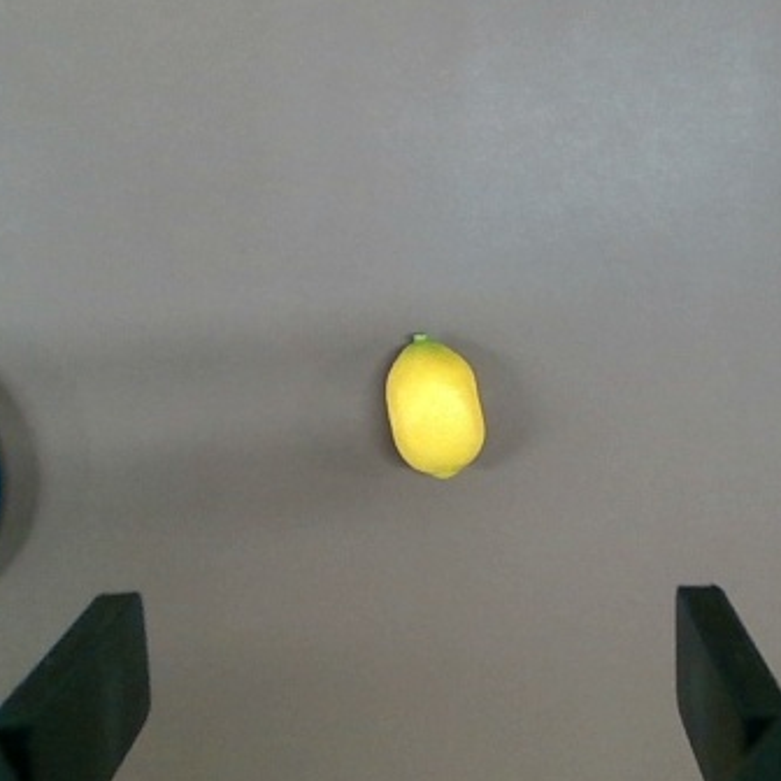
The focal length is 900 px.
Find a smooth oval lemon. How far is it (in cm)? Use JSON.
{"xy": [438, 431], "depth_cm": 55.6}
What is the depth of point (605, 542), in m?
0.62
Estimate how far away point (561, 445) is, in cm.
61.7
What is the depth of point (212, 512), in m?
0.62
